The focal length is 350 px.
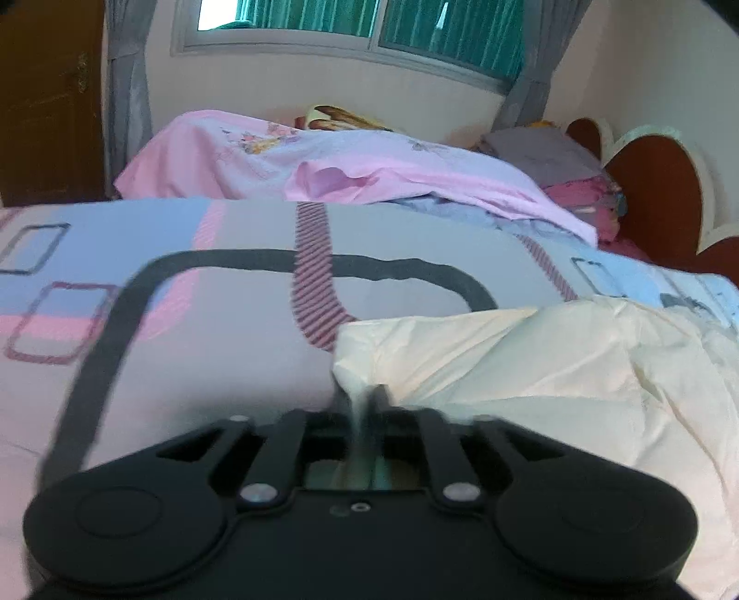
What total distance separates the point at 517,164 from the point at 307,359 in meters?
1.359

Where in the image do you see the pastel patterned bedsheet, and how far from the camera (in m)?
(230, 295), 0.190 m

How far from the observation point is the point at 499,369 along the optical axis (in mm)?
163

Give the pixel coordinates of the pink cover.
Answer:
[369, 161]

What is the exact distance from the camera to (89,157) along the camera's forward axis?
3.187ft

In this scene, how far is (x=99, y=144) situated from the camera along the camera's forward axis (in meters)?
0.963

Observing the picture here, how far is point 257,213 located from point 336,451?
0.219m

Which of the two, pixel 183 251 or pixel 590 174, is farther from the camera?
pixel 590 174

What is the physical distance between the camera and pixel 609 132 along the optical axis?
1.173m

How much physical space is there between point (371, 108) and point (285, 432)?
154.3 centimetres

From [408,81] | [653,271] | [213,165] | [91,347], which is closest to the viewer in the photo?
[91,347]

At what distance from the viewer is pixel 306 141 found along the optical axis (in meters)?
0.527

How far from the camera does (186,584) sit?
3.5cm

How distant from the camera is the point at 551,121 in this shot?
1.420 m

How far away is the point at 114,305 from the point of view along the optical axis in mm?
163

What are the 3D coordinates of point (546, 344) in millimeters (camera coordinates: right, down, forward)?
(102, 17, 173)

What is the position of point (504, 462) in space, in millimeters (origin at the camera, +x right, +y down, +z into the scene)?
(32, 34, 70)

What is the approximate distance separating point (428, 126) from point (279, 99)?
0.688 meters

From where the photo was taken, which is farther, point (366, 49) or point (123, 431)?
point (366, 49)
